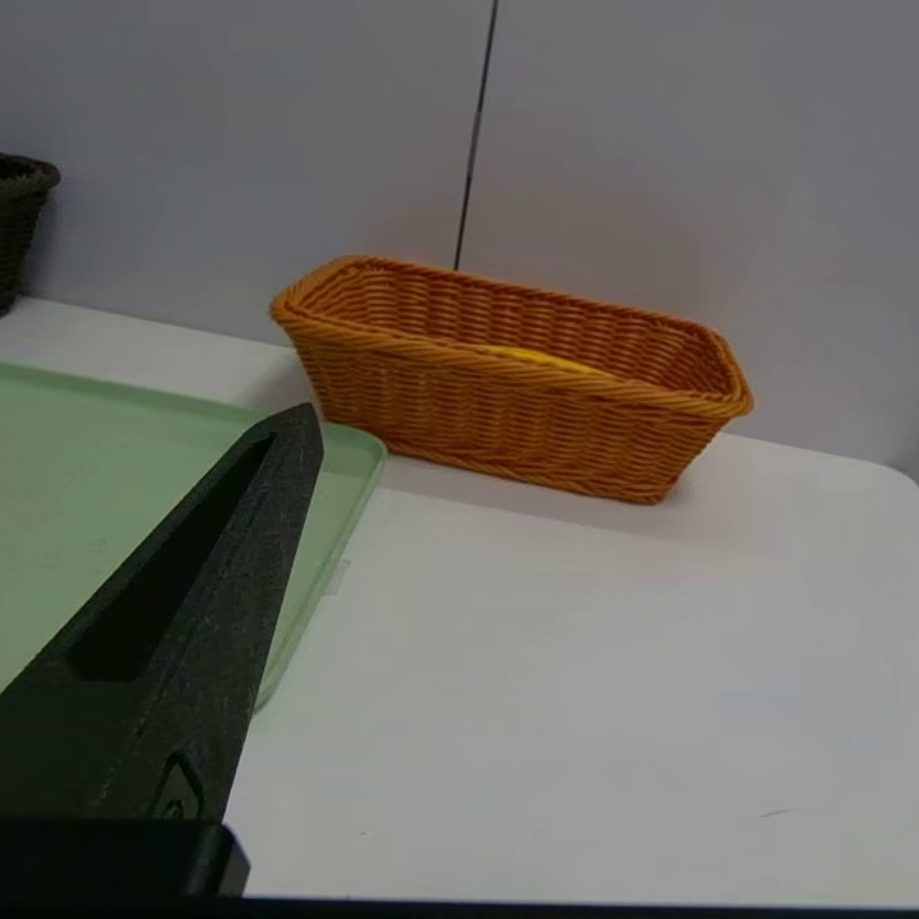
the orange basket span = 10.1 in
